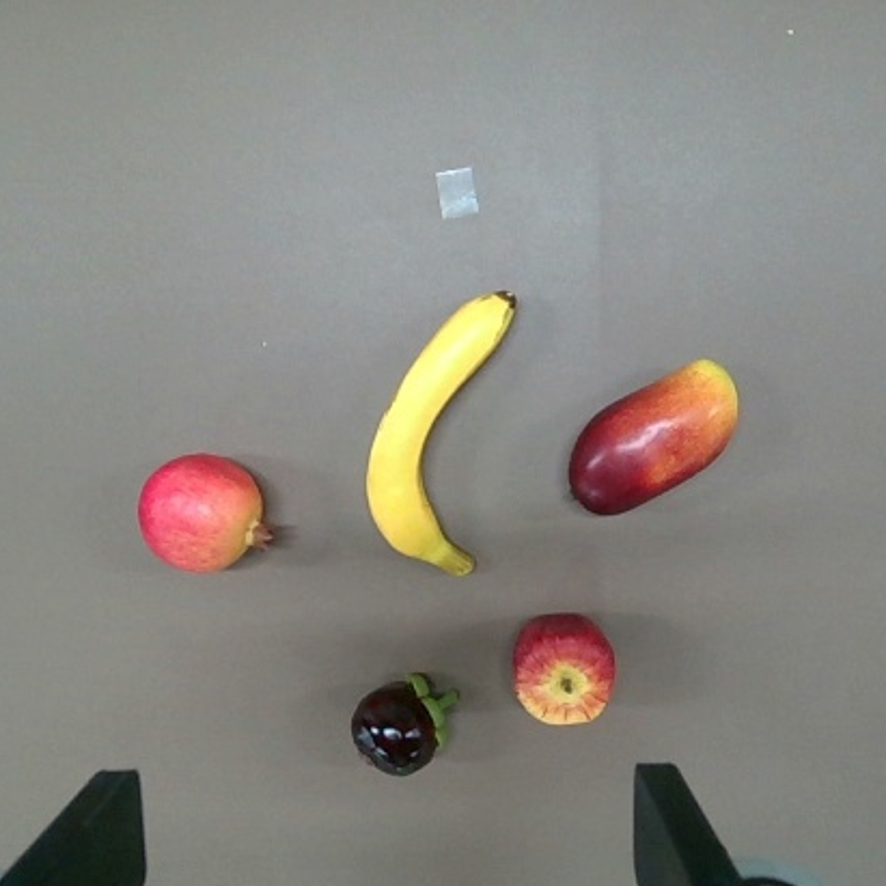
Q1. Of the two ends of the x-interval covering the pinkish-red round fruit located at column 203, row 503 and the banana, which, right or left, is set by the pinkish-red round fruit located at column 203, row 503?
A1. Left

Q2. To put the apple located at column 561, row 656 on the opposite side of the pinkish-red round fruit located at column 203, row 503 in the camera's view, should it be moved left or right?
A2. Left

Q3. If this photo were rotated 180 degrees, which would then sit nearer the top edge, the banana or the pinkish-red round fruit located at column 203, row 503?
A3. The pinkish-red round fruit

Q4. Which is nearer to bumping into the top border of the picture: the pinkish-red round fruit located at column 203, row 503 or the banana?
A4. The banana

